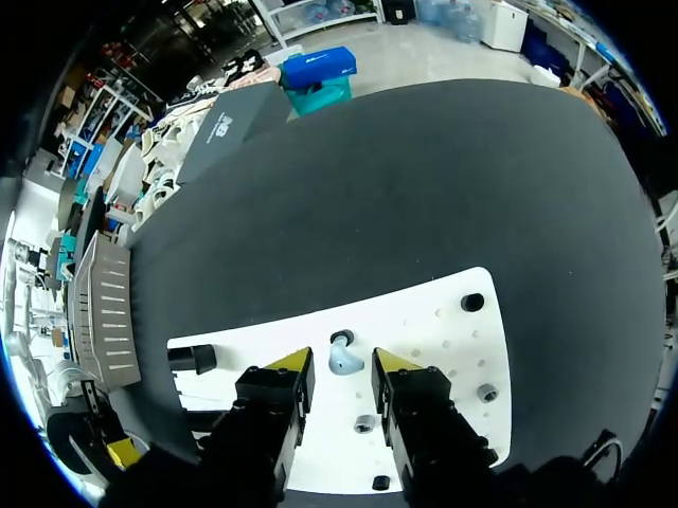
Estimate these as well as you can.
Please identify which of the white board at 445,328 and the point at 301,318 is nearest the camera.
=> the white board at 445,328
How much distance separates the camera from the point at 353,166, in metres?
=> approximately 0.163 metres
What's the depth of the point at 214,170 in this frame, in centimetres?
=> approximately 20.9 centimetres
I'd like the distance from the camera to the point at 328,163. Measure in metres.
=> approximately 0.169 metres
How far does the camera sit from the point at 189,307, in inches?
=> approximately 7.2 inches
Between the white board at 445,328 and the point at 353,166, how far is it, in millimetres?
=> approximately 134 millimetres
